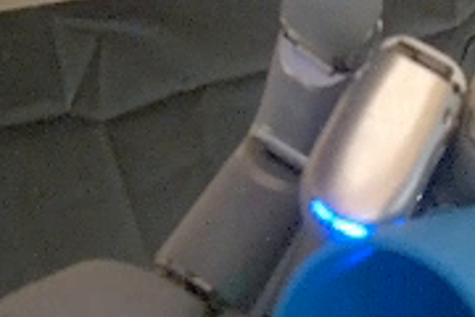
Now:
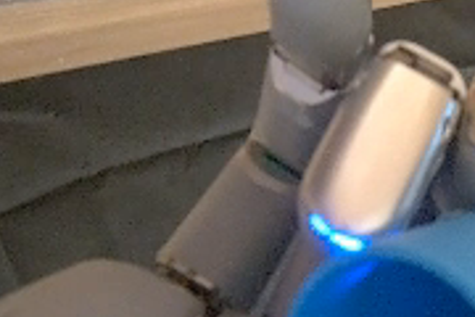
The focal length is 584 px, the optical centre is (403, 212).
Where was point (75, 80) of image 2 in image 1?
out of view
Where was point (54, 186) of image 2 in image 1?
[155, 97]
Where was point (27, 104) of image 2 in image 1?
[134, 16]
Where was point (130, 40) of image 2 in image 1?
out of view
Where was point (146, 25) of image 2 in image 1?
out of view
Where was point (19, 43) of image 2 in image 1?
out of view
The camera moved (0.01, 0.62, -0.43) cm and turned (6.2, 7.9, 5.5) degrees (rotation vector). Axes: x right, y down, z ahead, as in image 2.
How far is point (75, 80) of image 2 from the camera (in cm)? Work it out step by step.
In image 1: out of view, so can't triangulate
Depth ~ 51.0 cm
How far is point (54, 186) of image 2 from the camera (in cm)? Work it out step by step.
In image 1: (155, 97)
Lens distortion: small, but non-square pixels can throw off triangulation
Depth ~ 51.1 cm
